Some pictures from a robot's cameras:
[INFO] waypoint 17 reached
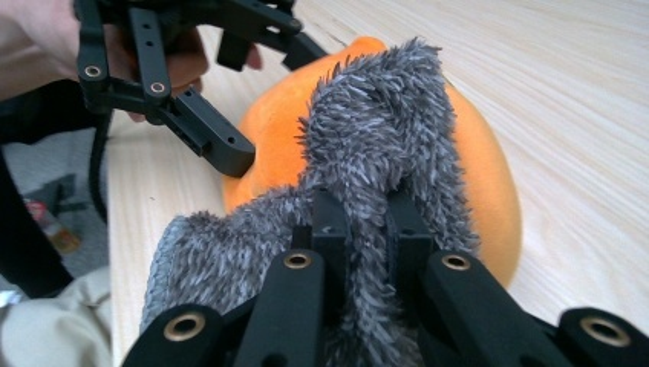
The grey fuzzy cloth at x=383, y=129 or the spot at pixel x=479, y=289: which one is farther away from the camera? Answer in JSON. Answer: {"result": "grey fuzzy cloth at x=383, y=129"}
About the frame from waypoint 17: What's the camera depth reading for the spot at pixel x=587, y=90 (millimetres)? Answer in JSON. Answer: {"result_mm": 278}
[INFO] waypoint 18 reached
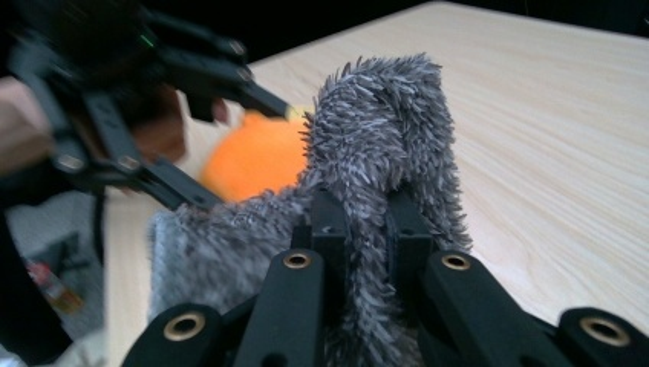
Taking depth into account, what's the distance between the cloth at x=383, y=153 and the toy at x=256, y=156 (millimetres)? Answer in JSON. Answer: {"result_mm": 69}
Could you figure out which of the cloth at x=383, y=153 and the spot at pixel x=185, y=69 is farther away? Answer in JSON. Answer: {"result": "spot at pixel x=185, y=69"}
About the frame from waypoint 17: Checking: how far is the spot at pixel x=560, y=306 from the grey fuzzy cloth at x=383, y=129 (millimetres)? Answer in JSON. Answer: {"result_mm": 148}
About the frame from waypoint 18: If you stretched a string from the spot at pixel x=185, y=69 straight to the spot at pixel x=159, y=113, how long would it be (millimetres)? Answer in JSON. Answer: {"result_mm": 42}
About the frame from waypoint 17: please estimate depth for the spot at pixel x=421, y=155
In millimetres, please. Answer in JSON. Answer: {"result_mm": 91}
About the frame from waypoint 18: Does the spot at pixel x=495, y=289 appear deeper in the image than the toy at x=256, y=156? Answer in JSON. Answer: {"result": false}
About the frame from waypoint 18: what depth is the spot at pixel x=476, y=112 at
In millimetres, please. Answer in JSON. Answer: {"result_mm": 329}
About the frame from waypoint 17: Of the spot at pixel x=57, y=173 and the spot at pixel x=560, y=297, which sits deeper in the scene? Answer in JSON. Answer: {"result": "spot at pixel x=57, y=173"}
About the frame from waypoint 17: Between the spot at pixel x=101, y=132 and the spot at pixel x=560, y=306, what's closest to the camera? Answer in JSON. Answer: {"result": "spot at pixel x=560, y=306"}
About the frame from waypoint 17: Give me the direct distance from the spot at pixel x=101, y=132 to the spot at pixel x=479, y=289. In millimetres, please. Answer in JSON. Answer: {"result_mm": 333}
